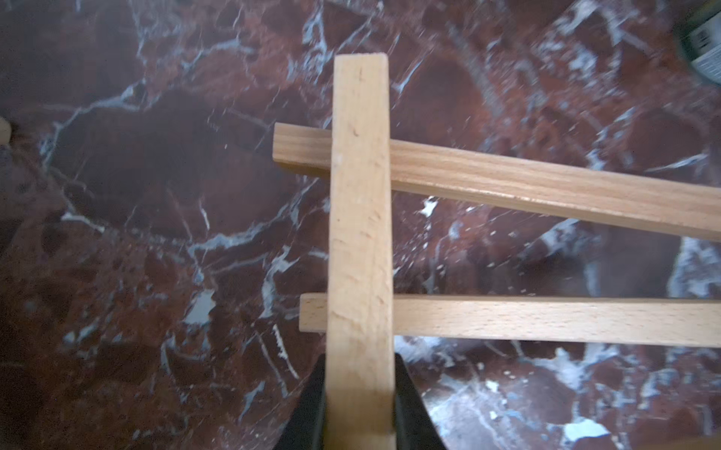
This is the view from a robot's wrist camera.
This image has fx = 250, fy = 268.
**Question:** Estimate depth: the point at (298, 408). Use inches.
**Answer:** Somewhere near 3 in.

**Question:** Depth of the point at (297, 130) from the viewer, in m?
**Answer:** Looks like 0.12 m.

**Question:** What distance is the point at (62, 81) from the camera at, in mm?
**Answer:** Roughly 175 mm from the viewpoint.

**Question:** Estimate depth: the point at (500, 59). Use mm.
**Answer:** 210 mm from the camera.

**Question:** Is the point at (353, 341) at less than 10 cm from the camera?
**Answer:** yes

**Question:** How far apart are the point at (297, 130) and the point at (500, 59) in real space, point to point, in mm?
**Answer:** Around 194 mm, point to point.

